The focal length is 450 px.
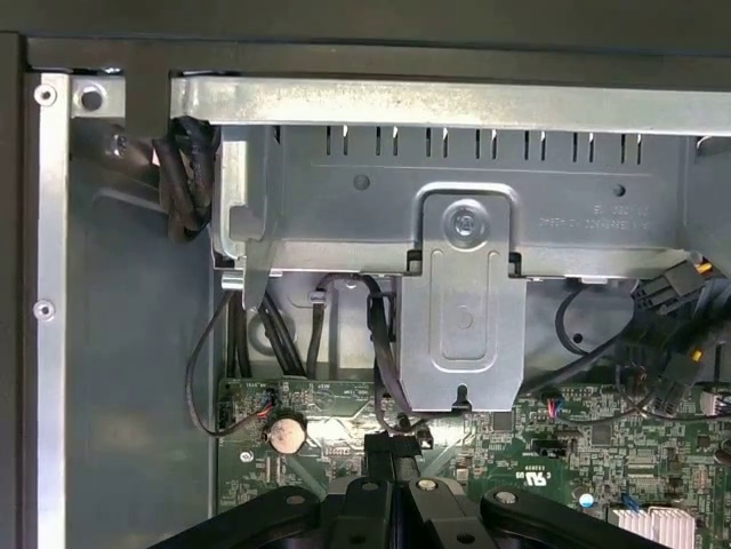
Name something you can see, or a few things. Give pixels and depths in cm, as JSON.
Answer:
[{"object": "metal bracket", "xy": [463, 297], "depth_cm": 17.6}, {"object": "coin battery", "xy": [284, 430], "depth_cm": 25.4}]

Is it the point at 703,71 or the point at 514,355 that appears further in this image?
the point at 514,355

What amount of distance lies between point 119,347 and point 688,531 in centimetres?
31.4

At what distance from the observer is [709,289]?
0.584ft

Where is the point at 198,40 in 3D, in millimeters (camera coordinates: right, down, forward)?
(-39, -55, 104)

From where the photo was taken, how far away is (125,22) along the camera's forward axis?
10.2cm

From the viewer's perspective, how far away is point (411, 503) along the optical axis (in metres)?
0.11

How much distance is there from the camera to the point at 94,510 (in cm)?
13.6

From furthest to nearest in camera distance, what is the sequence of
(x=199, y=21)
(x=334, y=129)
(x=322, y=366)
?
1. (x=322, y=366)
2. (x=334, y=129)
3. (x=199, y=21)

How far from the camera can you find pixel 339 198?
17.4 centimetres

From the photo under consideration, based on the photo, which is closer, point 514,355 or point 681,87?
point 681,87

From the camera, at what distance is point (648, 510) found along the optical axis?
10.19 inches

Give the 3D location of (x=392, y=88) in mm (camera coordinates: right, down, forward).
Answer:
(6, -45, 106)

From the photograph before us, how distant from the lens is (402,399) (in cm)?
19.0

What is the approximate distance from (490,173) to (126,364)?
151mm

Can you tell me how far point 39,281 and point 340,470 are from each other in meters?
0.20

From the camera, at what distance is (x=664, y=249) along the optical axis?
0.18m

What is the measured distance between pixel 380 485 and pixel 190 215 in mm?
110
